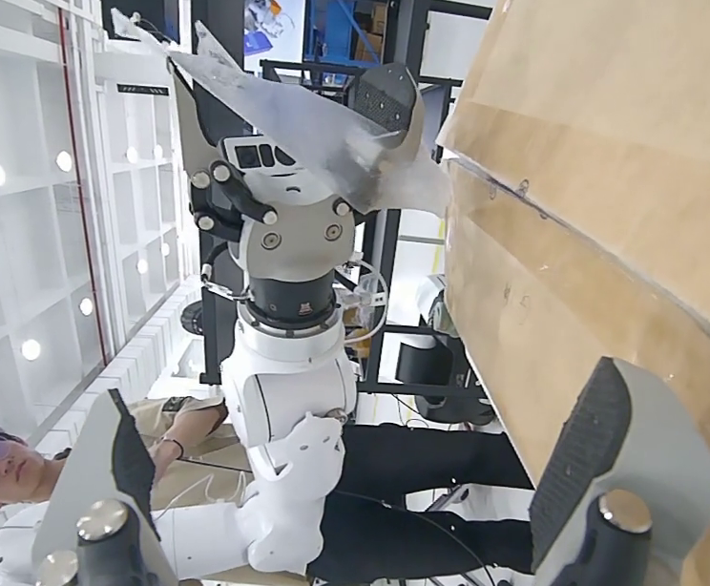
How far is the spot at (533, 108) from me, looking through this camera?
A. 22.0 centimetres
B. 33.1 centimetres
A
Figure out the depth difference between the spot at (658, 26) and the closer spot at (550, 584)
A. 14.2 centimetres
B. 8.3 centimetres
B
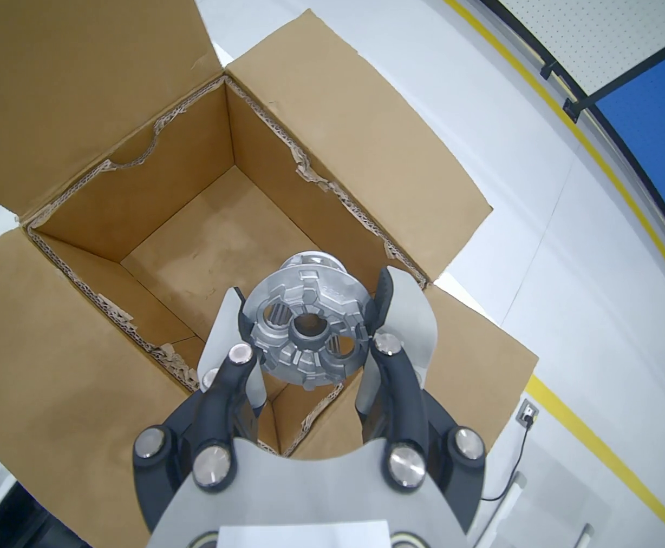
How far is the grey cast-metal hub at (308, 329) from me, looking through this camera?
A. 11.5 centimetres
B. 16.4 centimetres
A
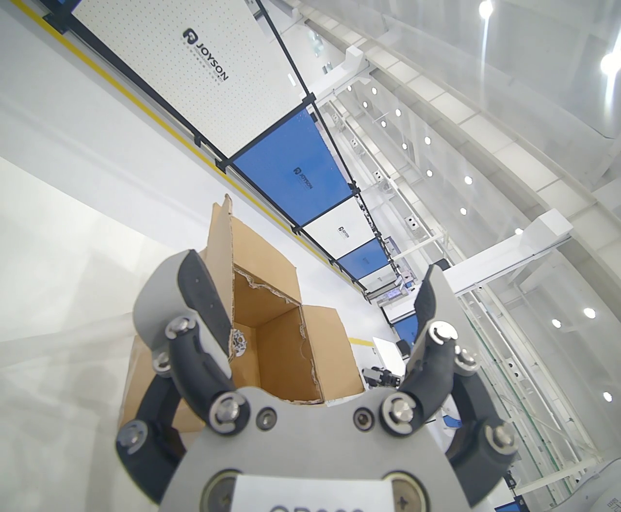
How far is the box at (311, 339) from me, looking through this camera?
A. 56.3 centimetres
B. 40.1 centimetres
A
